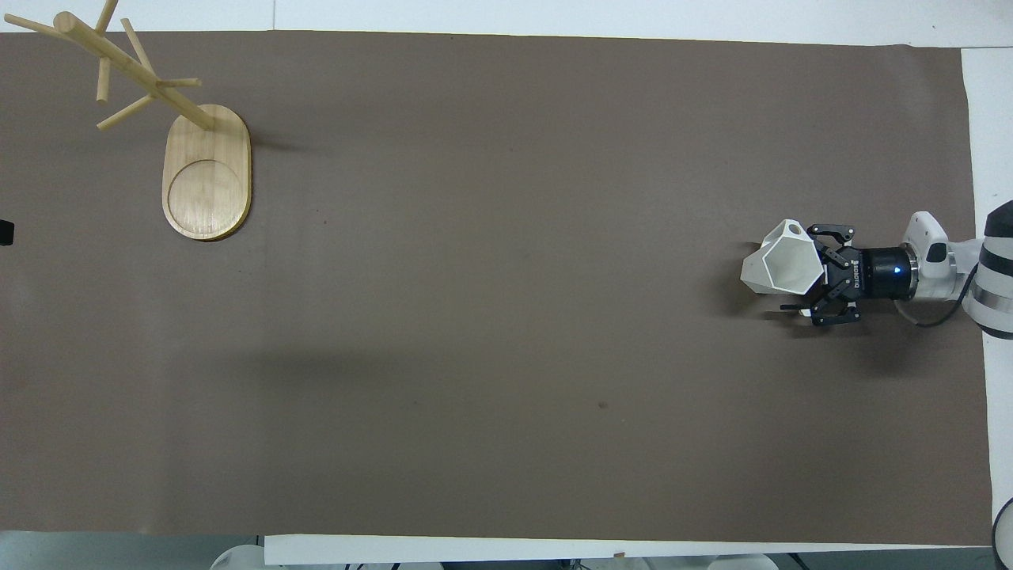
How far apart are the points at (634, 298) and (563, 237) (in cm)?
14.7
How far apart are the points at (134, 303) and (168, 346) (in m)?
0.087
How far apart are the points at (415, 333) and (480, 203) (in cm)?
23.1
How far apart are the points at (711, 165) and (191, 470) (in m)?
0.941
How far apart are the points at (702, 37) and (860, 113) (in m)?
0.286
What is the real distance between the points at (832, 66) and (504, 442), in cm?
80.9
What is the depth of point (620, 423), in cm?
83.7
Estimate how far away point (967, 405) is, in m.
0.841
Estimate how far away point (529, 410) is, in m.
0.838
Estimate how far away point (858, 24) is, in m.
0.893
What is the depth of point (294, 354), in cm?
84.1
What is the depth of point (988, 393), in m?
0.839
